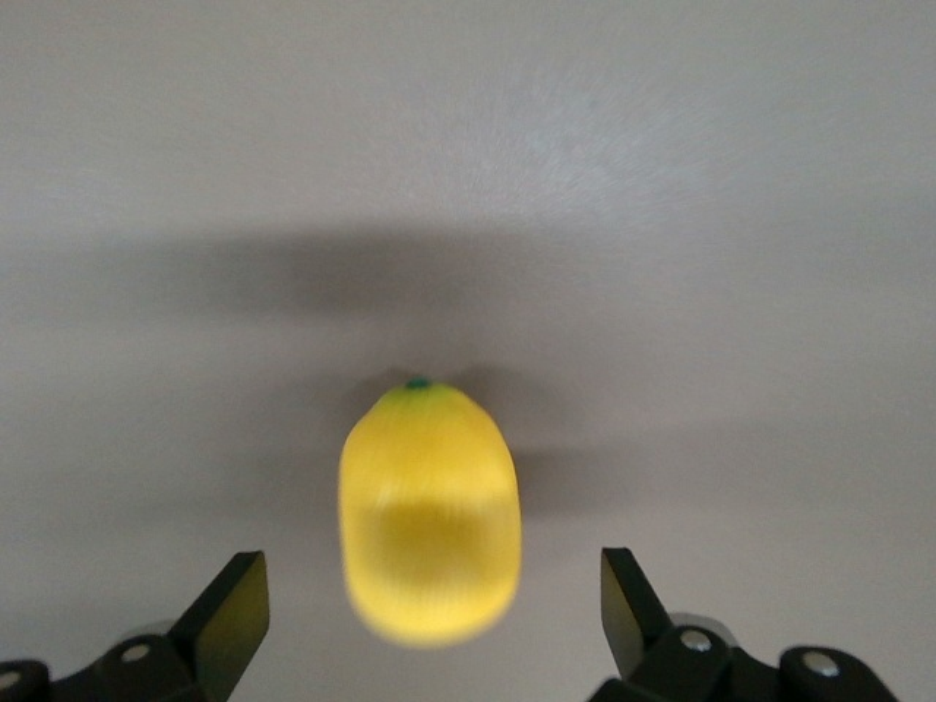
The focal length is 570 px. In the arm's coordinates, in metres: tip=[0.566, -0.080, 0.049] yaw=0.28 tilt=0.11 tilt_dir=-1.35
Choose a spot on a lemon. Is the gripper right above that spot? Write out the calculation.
Lemon: pixel (430, 514)
Where the gripper would land: (434, 559)
Offset right in the image ≈ -0.001 m
Offset up in the image ≈ 0.014 m
Image right, in the arm's axes = (cos(yaw), sin(yaw)) = (cos(0.28), sin(0.28)) = (0.961, 0.276)
Image up, in the arm's axes = (-sin(yaw), cos(yaw)) = (-0.276, 0.961)
Move = offset right · image right + offset up · image up = -0.001 · (0.961, 0.276) + 0.014 · (-0.276, 0.961) = (-0.005, 0.013) m
Target = tip + move = (0.566, -0.080) + (-0.005, 0.013) = (0.561, -0.067) m
Distance to move = √((-0.005)² + 0.013²) = 0.014 m
Lined up (within 0.02 m)? 0.014 < 0.02, so yes
